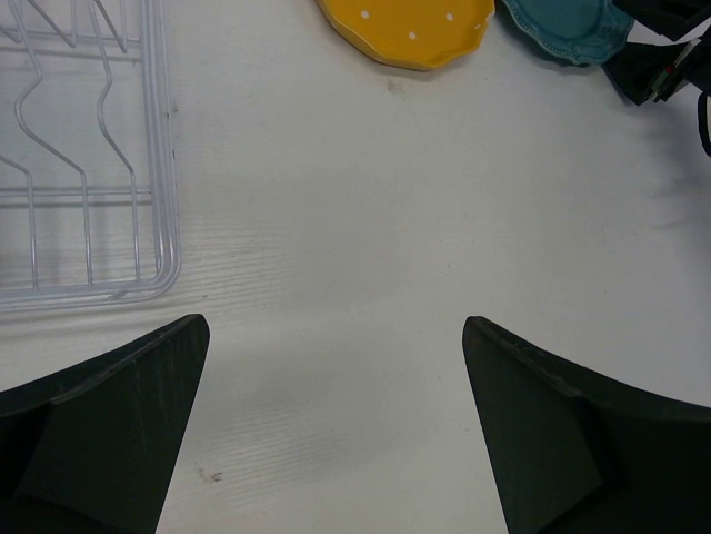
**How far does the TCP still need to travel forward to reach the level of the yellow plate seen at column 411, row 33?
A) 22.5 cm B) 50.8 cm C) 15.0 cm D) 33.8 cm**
D

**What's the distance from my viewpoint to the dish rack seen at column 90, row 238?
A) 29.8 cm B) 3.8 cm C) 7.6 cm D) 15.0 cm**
A

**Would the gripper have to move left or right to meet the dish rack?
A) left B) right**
A

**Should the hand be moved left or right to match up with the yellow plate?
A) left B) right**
B

